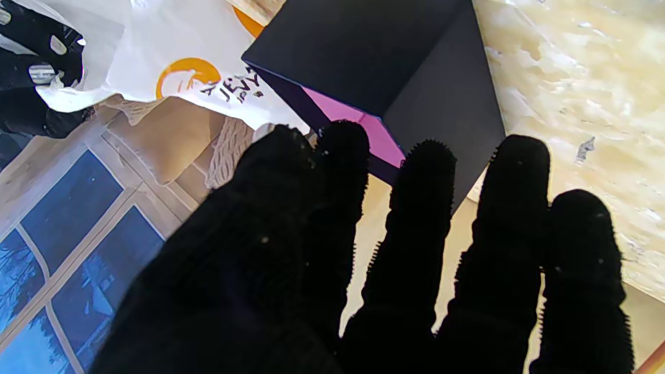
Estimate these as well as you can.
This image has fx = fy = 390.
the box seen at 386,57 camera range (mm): 194
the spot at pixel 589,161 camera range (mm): 238
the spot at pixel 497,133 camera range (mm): 268
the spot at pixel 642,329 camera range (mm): 376
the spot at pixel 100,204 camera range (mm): 833
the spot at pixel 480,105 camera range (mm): 236
